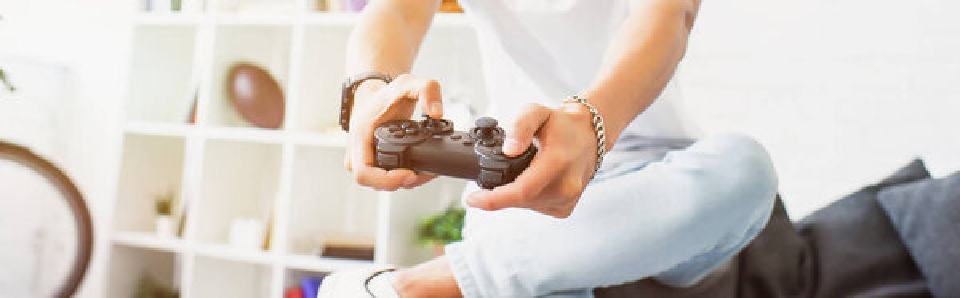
Range to the silver chain bracelet (centimetres)? Round it.
Answer: 81cm
Ignoring perspective, which is bigger, the silver chain bracelet or the black game controller?
Answer: The black game controller
